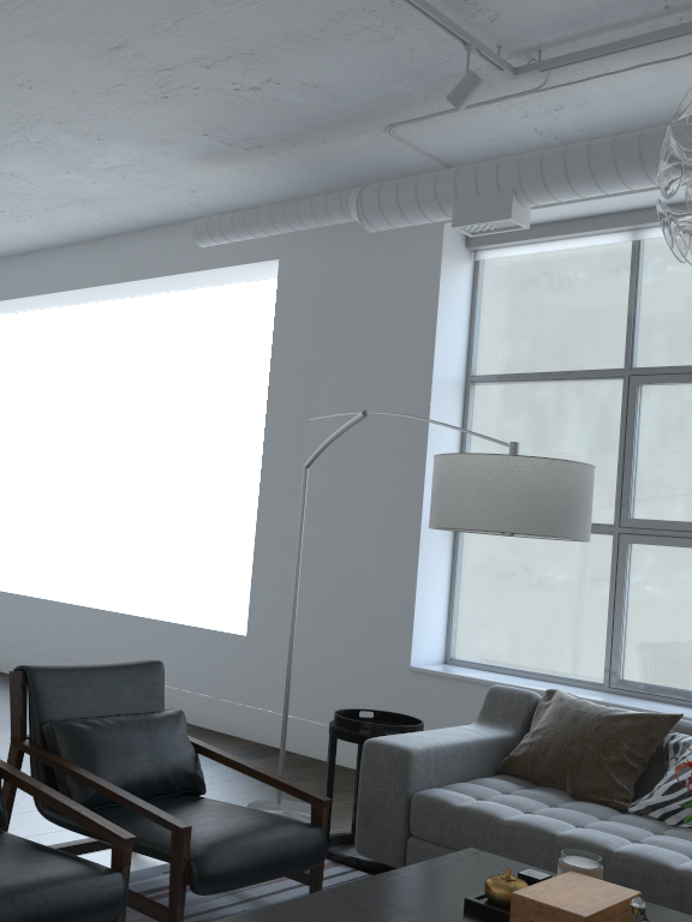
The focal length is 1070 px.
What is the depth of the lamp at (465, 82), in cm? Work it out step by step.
Opposite edges: (472, 47), (451, 105)
Physical size ≈ 23.5 cm
Size in pixels = √((472 − 451)² + (105 − 47)²) = 62 px
Distance = focal length × physical size ÷ size in pixels = 1070 × 23.5 ÷ 62 = 405.6 cm
